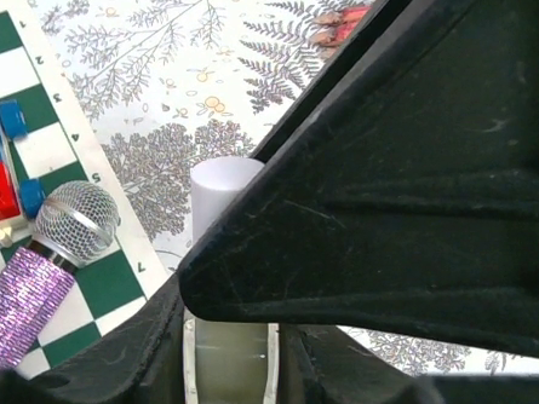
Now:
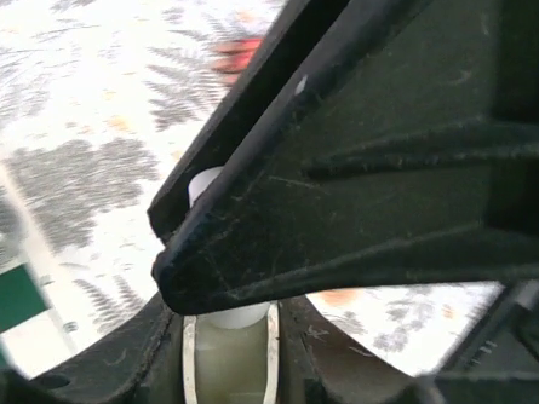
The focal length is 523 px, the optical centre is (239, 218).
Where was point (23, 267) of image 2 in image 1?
[118, 254]
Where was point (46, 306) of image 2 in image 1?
[140, 293]
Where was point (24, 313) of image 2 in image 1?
[119, 299]
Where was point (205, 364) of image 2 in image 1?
moved
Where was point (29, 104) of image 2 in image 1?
[127, 88]
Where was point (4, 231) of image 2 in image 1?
[97, 220]
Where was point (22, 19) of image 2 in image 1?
[120, 2]
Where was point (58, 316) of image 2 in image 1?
hidden
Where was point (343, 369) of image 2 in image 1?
on the gripper
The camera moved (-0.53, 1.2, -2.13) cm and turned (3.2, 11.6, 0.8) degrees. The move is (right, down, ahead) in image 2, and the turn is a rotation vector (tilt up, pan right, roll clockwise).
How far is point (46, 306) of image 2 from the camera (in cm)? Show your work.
Same point in image 1: (140, 293)
Lens distortion: small
With the camera's turn undone = (140, 293) rotated by (-3.2, -11.6, -0.8) degrees = (24, 331)
Parallax in y = 331 − 306 = 25 px
Pixels from centre = 331 − 218 = 113 px
Depth = (focal length × move down − pixels from centre × move ahead) ÷ parallax = (523 × 1.2 − 113 × (-2.13)) ÷ 25 = (627.6 − (-240.69)) ÷ 25 = 868.29 ÷ 25 = 34.7 cm
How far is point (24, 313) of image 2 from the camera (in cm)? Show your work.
Same point in image 1: (119, 299)
Lens distortion: small
With the camera's turn undone = (119, 299) rotated by (-3.2, -11.6, -0.8) degrees = (0, 339)
Parallax in y = 339 − 313 = 26 px
Pixels from centre = 339 − 218 = 121 px
Depth = (focal length × move down − pixels from centre × move ahead) ÷ parallax = (523 × 1.2 − 121 × (-2.13)) ÷ 26 = (627.6 − (-257.73)) ÷ 26 = 885.33 ÷ 26 = 34.1 cm
